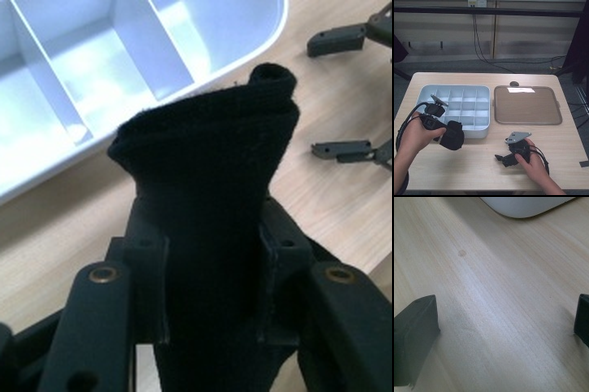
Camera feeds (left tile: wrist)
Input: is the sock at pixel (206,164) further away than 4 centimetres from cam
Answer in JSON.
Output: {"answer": true}
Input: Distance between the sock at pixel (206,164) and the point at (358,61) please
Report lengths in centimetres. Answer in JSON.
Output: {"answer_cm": 30}
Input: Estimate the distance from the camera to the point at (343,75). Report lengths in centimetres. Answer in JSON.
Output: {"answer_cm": 31}
